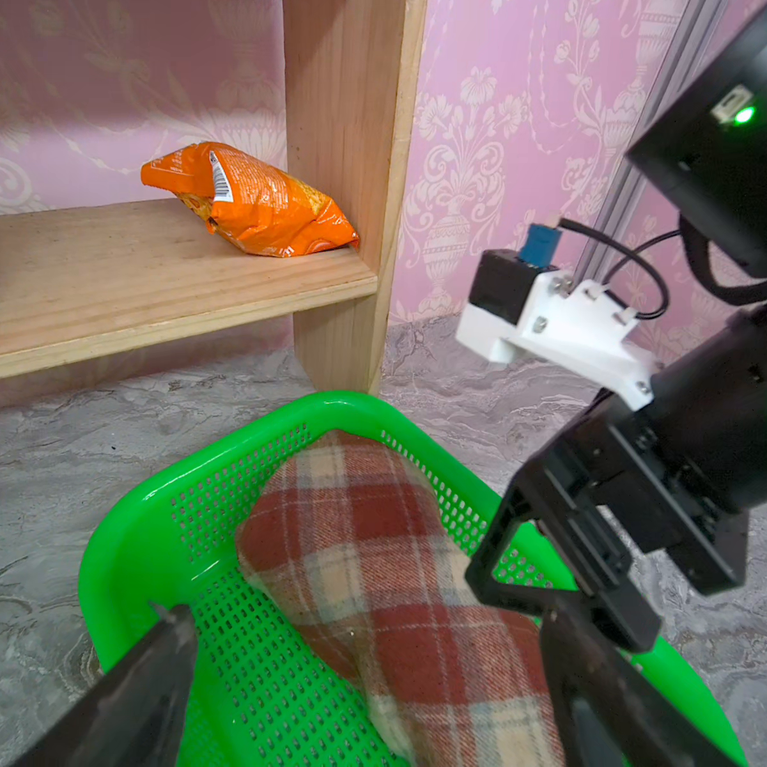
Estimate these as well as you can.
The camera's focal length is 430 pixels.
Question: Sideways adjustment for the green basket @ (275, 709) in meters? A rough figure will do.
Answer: left: 0.07 metres

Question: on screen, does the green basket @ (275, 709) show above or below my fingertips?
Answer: below

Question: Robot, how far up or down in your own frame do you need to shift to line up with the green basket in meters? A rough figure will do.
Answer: down: 0.25 metres

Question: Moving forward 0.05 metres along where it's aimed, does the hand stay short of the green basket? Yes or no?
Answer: yes

